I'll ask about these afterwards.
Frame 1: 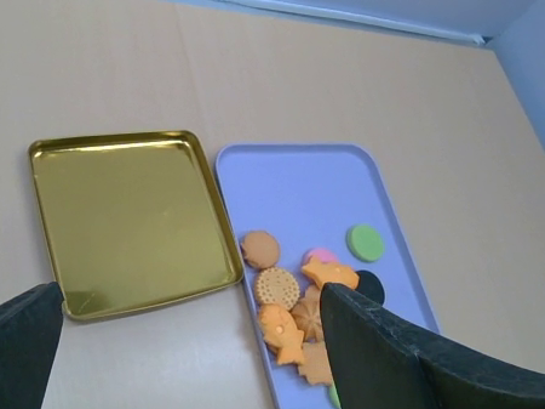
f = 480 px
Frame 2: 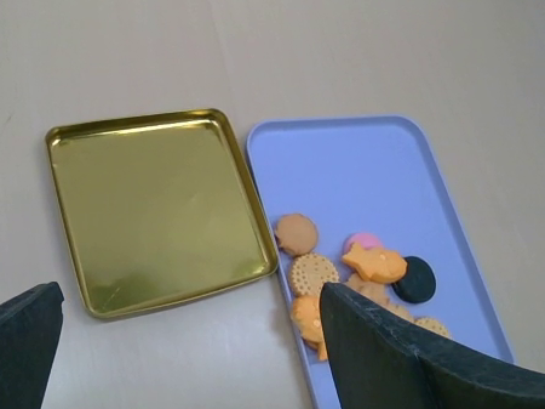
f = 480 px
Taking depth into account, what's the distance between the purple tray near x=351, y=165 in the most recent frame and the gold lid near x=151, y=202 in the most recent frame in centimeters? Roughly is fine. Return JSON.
{"value_cm": 22}
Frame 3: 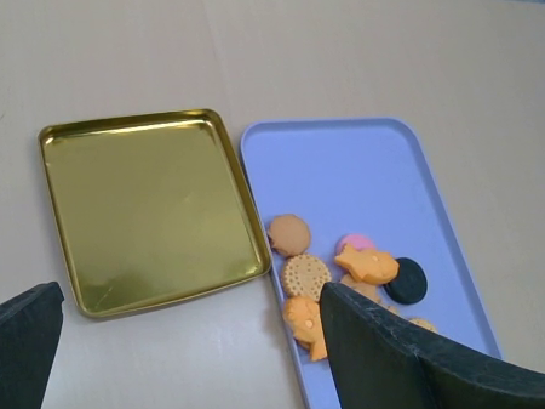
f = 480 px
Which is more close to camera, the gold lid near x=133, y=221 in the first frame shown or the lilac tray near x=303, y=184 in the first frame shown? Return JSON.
{"value": "gold lid"}
